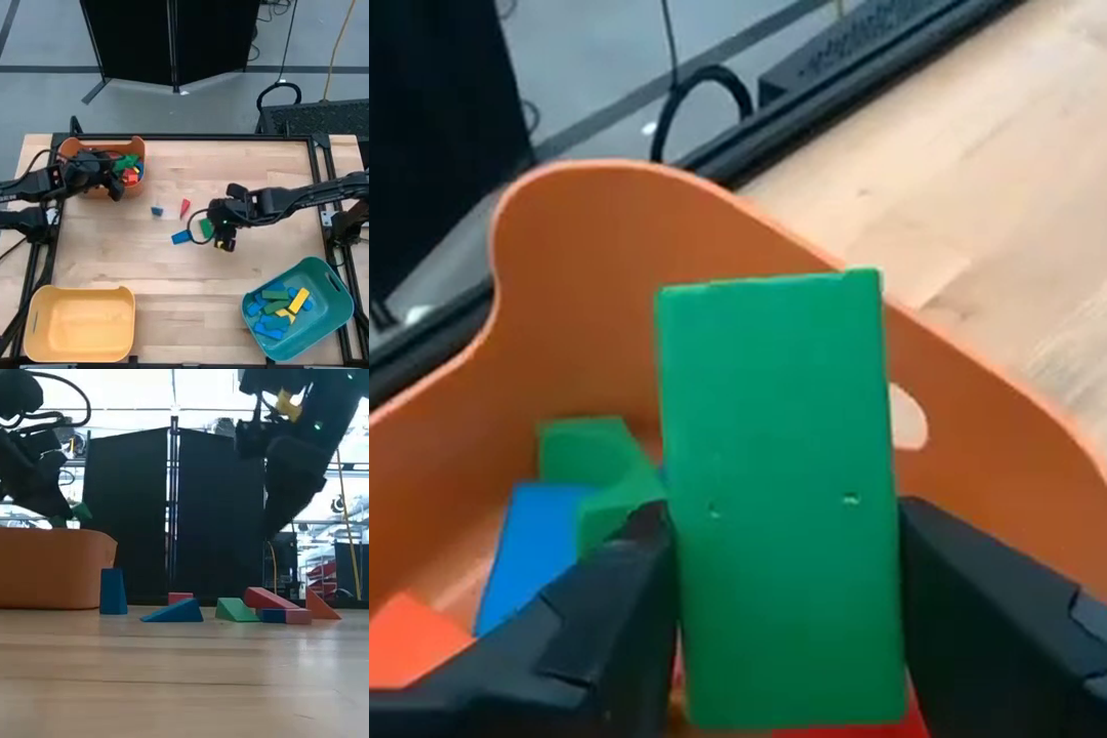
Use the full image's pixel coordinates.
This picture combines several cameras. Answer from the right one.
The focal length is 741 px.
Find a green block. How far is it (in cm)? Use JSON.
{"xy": [782, 492], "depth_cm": 9.8}
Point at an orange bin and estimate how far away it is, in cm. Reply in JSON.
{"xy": [415, 492], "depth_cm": 23.3}
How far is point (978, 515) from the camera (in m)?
0.178
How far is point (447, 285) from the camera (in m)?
1.478
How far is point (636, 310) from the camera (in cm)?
23.0
